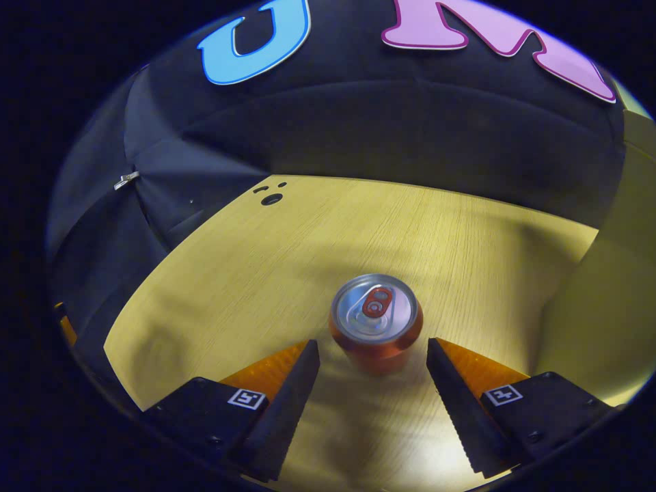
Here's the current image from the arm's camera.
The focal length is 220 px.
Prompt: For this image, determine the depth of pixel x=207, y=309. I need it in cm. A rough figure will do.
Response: 29 cm

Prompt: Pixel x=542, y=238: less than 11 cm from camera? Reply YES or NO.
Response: NO

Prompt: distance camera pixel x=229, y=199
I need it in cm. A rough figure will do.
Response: 69 cm

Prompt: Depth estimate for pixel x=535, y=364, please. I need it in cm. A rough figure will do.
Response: 12 cm

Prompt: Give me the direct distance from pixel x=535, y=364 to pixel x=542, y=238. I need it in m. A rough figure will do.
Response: 0.25 m

